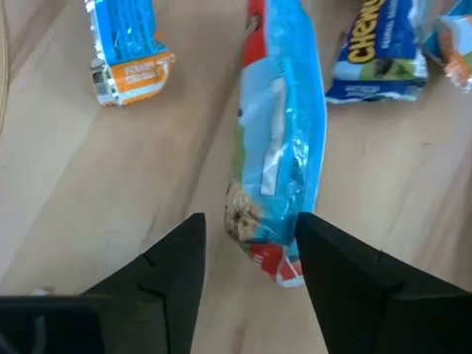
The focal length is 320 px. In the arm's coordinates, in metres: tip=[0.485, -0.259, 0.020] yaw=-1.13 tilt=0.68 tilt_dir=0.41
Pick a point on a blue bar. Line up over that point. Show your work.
Blue bar: at (277, 147)
Going straight down, the gripper lands at: (258, 229)
Offset right in the picture ≈ 0.008 m
Offset up in the picture ≈ 0.028 m
Picture right, in the arm's axes = (cos(yaw), sin(yaw)) = (cos(-1.13), sin(-1.13)) = (0.427, -0.904)
Picture up, in the arm's axes = (-sin(yaw), cos(yaw)) = (0.904, 0.427)
Move = offset right * picture right + offset up * picture up = 0.008 * (0.427, -0.904) + 0.028 * (0.904, 0.427) = (0.029, 0.005) m
New position = tip + move = (0.485, -0.259) + (0.029, 0.005) = (0.514, -0.254) m
Distance to move = sqrt(0.029^2 + 0.005^2) = 0.029 m
Already lined up (within 0.02 m)? 0.029 >= 0.02, so no
